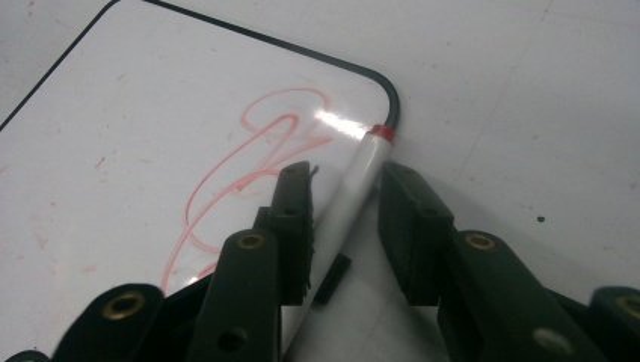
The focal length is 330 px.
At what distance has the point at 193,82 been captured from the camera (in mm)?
158

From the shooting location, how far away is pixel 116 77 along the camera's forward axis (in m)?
0.18

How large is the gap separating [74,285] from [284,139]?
0.10 meters

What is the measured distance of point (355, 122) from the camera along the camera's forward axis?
0.12 metres

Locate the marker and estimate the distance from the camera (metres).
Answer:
(355, 184), 0.104 metres

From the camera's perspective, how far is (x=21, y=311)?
0.450 ft

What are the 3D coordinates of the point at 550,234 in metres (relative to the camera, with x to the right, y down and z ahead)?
(0.067, 0.016, 0.095)

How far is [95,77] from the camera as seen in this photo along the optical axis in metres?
0.18

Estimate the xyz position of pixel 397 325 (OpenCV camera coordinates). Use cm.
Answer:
(2.3, 4.3, 9.8)

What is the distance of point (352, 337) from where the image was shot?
0.10 meters

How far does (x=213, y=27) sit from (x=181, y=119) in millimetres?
54

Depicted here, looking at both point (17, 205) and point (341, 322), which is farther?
point (17, 205)

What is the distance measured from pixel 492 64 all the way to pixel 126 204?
15.8 cm

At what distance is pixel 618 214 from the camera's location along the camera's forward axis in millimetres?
92

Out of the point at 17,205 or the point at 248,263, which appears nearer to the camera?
the point at 248,263

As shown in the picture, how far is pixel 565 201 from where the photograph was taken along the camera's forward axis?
9.7 centimetres

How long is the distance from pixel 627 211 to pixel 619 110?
0.03m

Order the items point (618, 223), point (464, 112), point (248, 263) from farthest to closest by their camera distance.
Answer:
point (464, 112) > point (618, 223) > point (248, 263)
